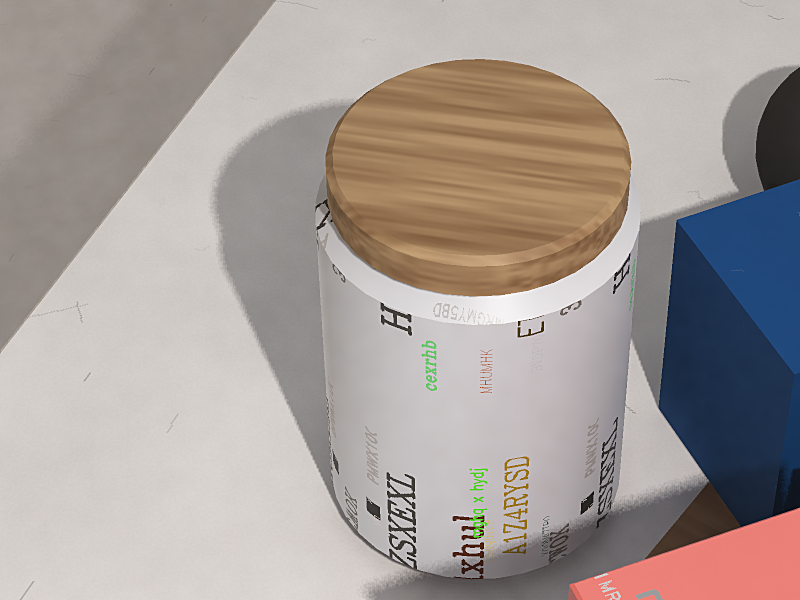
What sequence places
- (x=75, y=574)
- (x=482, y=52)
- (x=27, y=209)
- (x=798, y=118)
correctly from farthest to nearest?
(x=27, y=209)
(x=482, y=52)
(x=798, y=118)
(x=75, y=574)

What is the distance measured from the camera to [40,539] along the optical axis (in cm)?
69.6

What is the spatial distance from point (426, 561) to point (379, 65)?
0.242 m

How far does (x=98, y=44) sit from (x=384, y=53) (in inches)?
50.71

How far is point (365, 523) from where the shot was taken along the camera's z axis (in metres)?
0.680

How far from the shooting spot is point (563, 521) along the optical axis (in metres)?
0.667

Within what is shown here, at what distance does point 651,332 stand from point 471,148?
16.0 cm

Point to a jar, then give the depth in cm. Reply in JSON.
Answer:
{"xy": [476, 314], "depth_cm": 59.6}

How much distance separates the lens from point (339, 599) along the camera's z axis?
0.678m

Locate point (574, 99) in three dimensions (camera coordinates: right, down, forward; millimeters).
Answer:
(48, -55, 627)

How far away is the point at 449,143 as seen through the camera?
24.23 inches

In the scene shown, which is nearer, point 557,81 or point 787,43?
point 557,81

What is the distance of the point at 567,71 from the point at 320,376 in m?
0.175

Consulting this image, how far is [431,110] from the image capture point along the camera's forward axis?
62.5 cm

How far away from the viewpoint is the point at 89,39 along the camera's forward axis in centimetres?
210.9

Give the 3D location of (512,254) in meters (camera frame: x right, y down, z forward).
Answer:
(0.029, -0.012, 0.586)

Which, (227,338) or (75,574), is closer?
(75,574)

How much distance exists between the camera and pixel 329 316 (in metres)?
0.635
